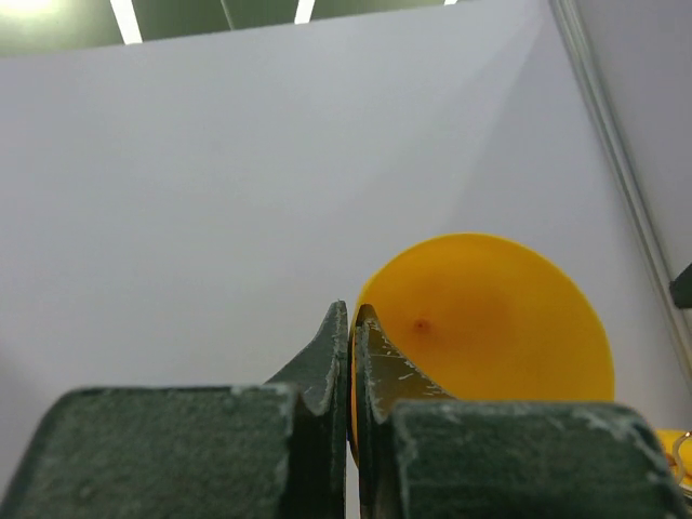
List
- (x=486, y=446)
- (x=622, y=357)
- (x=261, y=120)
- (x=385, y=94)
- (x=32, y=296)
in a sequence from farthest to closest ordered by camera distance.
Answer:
(x=622, y=357) → (x=385, y=94) → (x=261, y=120) → (x=32, y=296) → (x=486, y=446)

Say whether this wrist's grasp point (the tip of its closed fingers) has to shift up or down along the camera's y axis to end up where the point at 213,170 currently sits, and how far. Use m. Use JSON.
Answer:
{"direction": "up", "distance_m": 0.160}

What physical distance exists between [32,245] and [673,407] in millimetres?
1153

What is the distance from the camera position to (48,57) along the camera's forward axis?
24.62 inches

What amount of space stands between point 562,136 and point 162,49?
2.476 feet

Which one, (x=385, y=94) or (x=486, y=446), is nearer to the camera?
(x=486, y=446)

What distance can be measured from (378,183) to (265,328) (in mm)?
308

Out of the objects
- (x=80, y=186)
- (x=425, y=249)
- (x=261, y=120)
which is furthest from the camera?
(x=261, y=120)

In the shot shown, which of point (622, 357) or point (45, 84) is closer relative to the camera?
point (45, 84)

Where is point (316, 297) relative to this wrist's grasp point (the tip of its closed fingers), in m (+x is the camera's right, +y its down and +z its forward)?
(-0.057, 0.041, 0.523)

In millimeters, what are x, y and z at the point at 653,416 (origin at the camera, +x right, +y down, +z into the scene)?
(592, 307, 819)

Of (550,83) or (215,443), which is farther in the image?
(550,83)

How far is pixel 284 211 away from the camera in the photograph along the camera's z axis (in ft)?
2.233

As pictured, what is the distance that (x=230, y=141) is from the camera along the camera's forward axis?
26.52 inches

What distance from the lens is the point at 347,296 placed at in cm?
68.5

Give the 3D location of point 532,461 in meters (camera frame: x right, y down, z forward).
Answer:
(0.013, 0.015, 0.031)

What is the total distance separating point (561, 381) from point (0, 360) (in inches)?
26.05

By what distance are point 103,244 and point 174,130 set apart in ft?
0.672

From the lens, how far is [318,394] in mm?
74

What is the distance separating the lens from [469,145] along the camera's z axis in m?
0.787

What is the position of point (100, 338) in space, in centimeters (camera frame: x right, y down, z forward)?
(-34.6, 10.8, 57.6)

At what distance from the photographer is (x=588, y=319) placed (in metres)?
0.140

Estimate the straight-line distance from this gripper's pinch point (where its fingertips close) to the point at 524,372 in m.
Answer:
0.071

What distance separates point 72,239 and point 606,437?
69.1 cm

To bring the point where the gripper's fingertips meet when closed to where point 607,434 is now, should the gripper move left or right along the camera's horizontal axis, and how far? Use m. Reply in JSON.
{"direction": "right", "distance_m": 0.019}

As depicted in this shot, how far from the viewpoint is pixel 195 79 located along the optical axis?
0.676m

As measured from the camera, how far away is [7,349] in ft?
1.778
